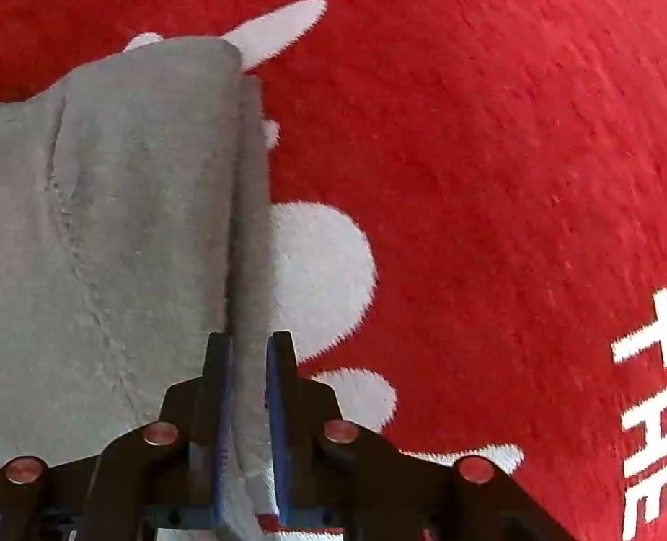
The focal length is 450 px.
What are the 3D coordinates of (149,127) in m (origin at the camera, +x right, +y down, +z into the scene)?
(-0.065, -0.052, 0.144)

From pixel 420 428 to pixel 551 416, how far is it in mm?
50

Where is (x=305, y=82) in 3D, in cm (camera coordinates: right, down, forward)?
(-0.9, -7.6, 16.9)

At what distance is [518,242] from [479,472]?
9.9cm

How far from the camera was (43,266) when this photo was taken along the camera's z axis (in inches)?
6.29

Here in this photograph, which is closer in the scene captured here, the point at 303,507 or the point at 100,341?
the point at 303,507

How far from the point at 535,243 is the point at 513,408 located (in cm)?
5.9

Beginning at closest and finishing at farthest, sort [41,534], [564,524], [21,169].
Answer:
1. [41,534]
2. [564,524]
3. [21,169]

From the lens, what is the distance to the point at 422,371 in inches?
6.14

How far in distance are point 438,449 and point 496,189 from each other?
95 millimetres

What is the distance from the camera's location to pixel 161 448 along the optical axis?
0.231 ft

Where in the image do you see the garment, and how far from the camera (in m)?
(84, 248), 0.151 m

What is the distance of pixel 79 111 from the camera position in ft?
0.517

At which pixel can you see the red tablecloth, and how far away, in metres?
(509,104), 0.151 metres

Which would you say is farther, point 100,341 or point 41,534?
point 100,341

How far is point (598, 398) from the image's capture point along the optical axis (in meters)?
0.142

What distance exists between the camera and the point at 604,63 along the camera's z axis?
0.144 meters

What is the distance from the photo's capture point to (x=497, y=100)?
0.152 meters

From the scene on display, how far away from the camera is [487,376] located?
151mm
